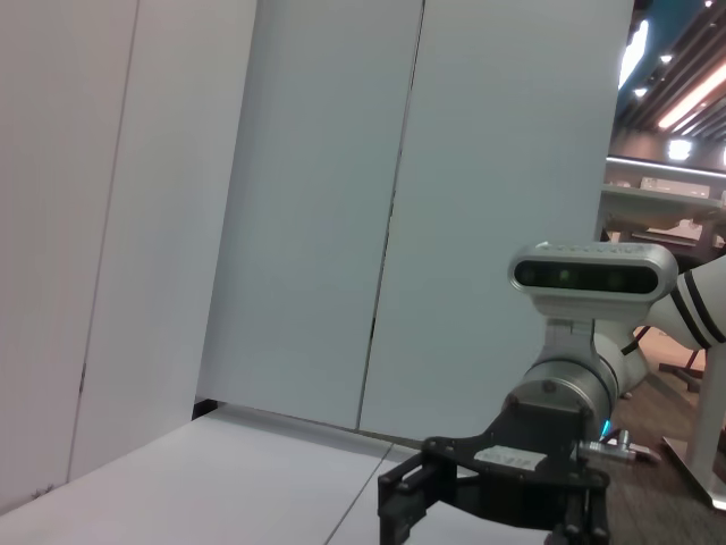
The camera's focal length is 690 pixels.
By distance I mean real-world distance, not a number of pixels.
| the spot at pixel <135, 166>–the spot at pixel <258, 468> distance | 0.5m |
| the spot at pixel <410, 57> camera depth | 1.2m |
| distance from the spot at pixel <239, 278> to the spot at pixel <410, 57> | 0.5m |
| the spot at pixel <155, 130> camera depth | 1.0m |
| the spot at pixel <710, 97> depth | 6.0m |
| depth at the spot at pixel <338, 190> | 1.3m |
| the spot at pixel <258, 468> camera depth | 1.2m |
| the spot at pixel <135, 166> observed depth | 1.0m |
